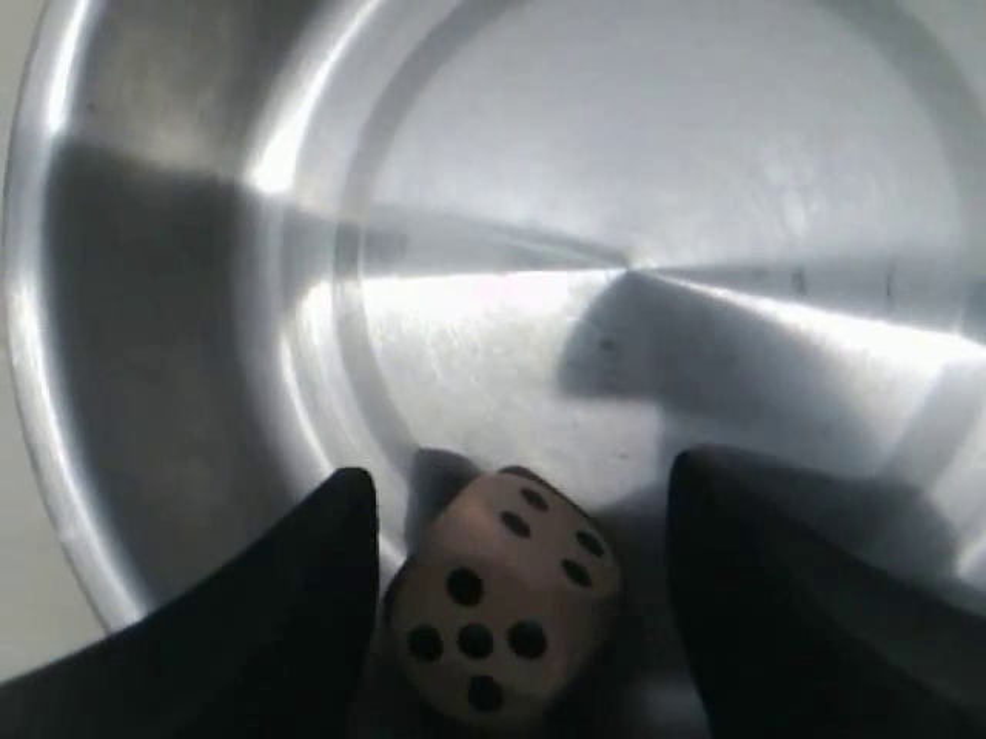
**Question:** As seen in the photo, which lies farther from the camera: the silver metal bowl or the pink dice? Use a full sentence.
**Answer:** For the silver metal bowl versus the pink dice, the deeper object is the silver metal bowl.

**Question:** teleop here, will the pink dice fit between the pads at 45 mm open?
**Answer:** yep

